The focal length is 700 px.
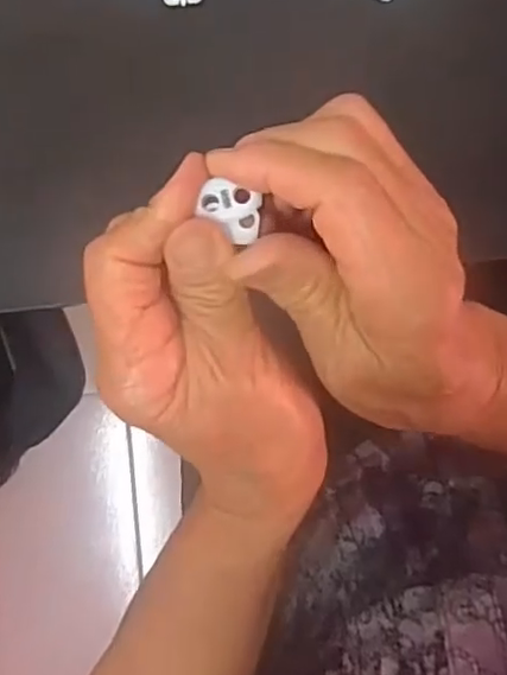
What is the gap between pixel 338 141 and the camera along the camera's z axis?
0.682ft

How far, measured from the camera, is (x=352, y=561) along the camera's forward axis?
366 millimetres

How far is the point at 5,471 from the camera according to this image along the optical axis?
105.5 cm

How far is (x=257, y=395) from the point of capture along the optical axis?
0.733 feet

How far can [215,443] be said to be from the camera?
22.7 centimetres

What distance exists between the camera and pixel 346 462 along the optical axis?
0.43m

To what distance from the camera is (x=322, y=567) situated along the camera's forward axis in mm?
372
